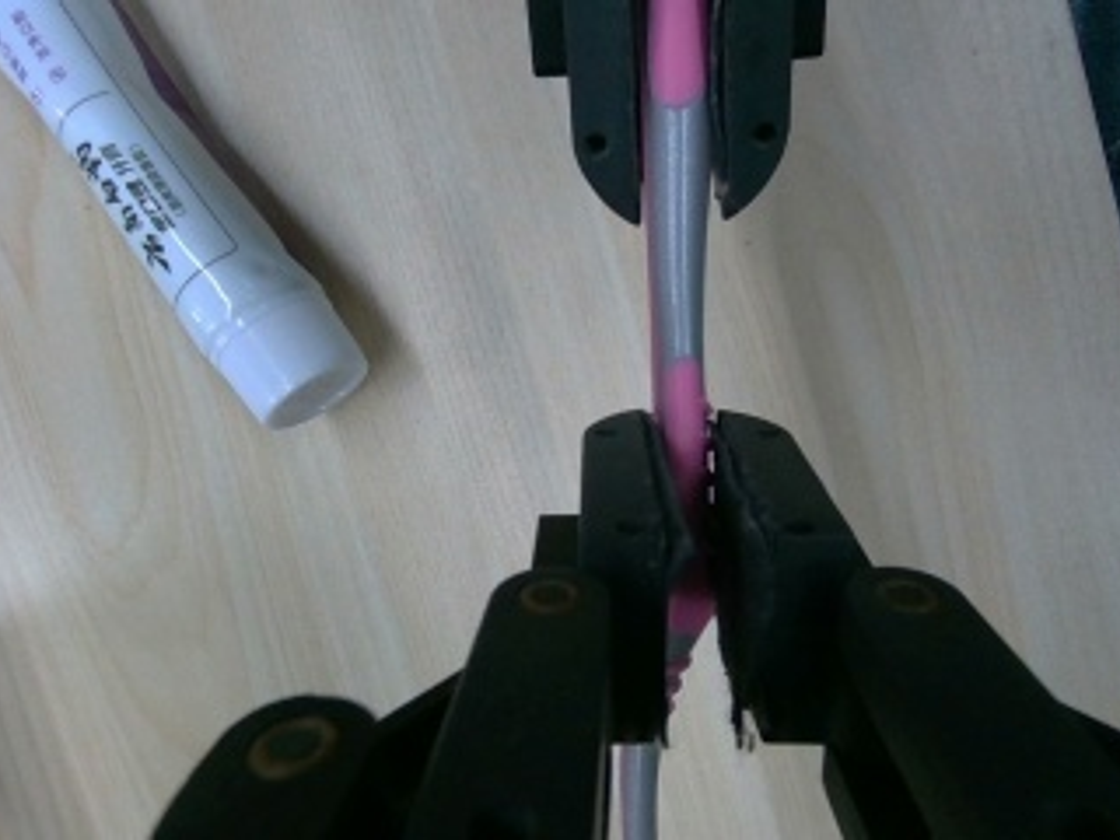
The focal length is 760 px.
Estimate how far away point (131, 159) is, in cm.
15.9
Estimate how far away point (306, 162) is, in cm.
18.7
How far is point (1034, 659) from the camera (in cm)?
17.8
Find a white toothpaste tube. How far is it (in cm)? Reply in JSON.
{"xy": [250, 306], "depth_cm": 15.7}
